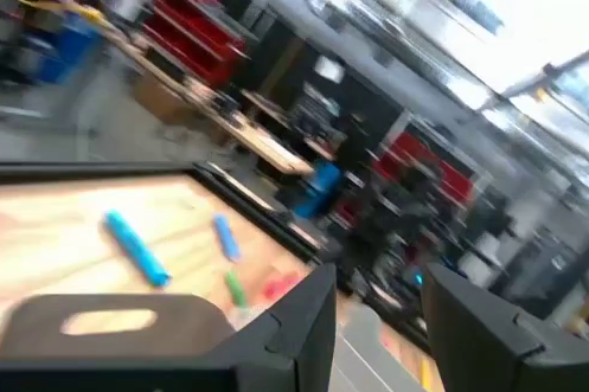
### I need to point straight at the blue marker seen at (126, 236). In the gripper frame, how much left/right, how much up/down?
26.1 cm left, 11.2 cm down

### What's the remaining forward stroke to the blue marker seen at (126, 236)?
30.1 cm

